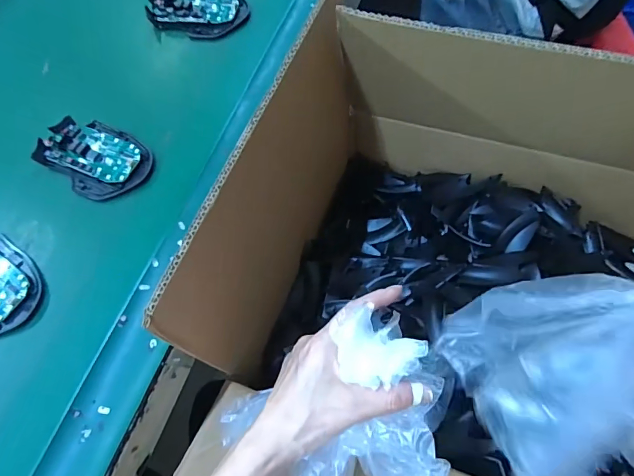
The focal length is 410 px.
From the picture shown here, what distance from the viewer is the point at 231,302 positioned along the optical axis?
438mm

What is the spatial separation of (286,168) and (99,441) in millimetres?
321

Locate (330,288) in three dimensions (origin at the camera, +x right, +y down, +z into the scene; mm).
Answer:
(16, 61, 491)

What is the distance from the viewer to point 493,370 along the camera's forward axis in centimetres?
26.4

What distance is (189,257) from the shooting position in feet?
1.295

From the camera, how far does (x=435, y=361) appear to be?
0.317 meters

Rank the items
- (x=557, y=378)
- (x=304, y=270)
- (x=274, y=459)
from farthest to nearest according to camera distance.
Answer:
1. (x=304, y=270)
2. (x=274, y=459)
3. (x=557, y=378)

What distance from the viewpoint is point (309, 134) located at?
1.616ft

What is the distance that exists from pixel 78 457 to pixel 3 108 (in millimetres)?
540

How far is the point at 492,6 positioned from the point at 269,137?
19.94 inches

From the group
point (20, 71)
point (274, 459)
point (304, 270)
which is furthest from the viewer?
point (20, 71)

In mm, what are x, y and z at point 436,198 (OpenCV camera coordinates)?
(158, -51, 555)

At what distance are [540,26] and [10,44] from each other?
2.642 ft

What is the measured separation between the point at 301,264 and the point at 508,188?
11.23 inches

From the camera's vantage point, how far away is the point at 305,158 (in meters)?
0.497

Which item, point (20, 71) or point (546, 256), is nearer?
point (546, 256)

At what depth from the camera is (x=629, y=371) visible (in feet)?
0.664

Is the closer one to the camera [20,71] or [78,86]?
[20,71]

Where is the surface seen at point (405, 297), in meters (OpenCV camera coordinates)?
(0.100, 0.069, 0.469)

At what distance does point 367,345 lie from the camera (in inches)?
10.79

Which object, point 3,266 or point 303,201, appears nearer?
point 3,266

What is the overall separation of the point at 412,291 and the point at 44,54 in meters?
0.655

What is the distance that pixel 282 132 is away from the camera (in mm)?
462
